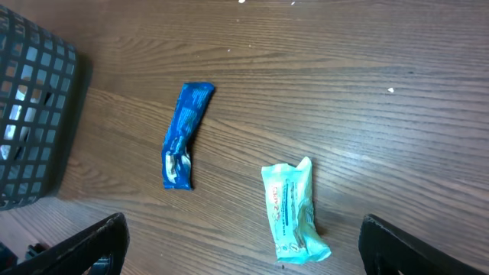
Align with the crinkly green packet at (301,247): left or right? right
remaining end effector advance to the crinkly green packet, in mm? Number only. 130
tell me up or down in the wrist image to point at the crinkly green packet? down
